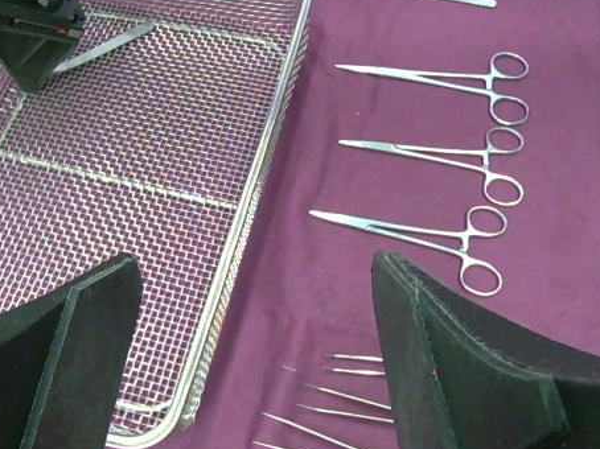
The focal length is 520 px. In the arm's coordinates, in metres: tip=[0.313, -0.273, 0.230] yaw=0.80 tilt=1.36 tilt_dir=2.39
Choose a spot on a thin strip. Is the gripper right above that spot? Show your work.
Thin strip: at (270, 416)
Where the gripper would land: (290, 376)
Offset right in the picture ≈ -0.014 m
Offset up in the picture ≈ -0.025 m
Picture right, in the arm's axes = (cos(yaw), sin(yaw)) = (cos(0.80), sin(0.80)) = (0.697, 0.717)
Picture up, in the arm's axes = (-sin(yaw), cos(yaw)) = (-0.717, 0.697)
Move = offset right × picture right + offset up × picture up = -0.014 × (0.697, 0.717) + (-0.025) × (-0.717, 0.697) = (0.008, -0.027) m
Target = tip + move = (0.313, -0.273) + (0.008, -0.027) = (0.321, -0.300) m
Length of the move = √(0.008² + (-0.027)²) = 0.028 m
Lined up (within 0.02 m)? 0.028 ≥ 0.02, so no
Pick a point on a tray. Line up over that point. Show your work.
Tray: at (5, 192)
Where the gripper would land: (290, 376)
Offset right in the picture ≈ -0.219 m
Offset up in the picture ≈ 0.139 m
Picture right, in the arm's axes = (cos(yaw), sin(yaw)) = (cos(0.80), sin(0.80)) = (0.697, 0.717)
Picture up, in the arm's axes = (-sin(yaw), cos(yaw)) = (-0.717, 0.697)
Move = offset right × picture right + offset up × picture up = -0.219 × (0.697, 0.717) + 0.139 × (-0.717, 0.697) = (-0.252, -0.060) m
Target = tip + move = (0.313, -0.273) + (-0.252, -0.060) = (0.061, -0.333) m
Length of the move = √((-0.252)² + (-0.060)²) = 0.259 m
Already lined up (within 0.02 m)? 0.259 ≥ 0.02, so no
